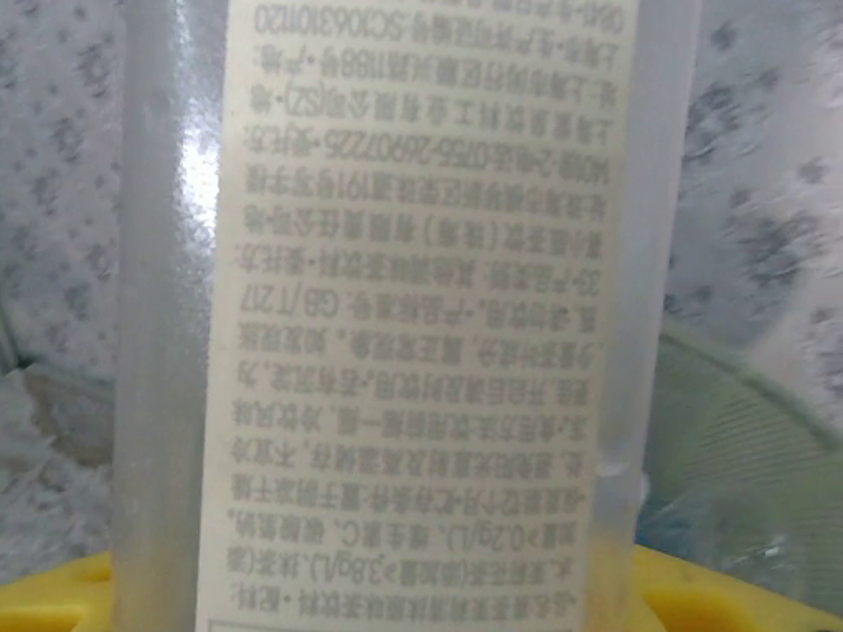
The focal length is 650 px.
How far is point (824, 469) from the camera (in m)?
0.257
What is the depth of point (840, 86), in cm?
31.8
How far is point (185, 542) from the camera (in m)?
0.060
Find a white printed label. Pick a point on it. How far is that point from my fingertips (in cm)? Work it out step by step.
Where the fingertips would meet: pixel (351, 564), depth ≈ 9.3 cm
White printed label: pixel (428, 80), depth ≈ 5.8 cm
Ahead = object depth - fingertip depth = 5.8 - 9.3 = -3.5 cm
Right of the fingertips ≈ 0.7 cm
Down from the fingertips ≈ -5.7 cm
Total distance = sqrt(ahead^2 + right^2 + down^2) = sqrt((-3.5)^2 + 0.7^2 + (-5.7)^2) = 6.7 cm
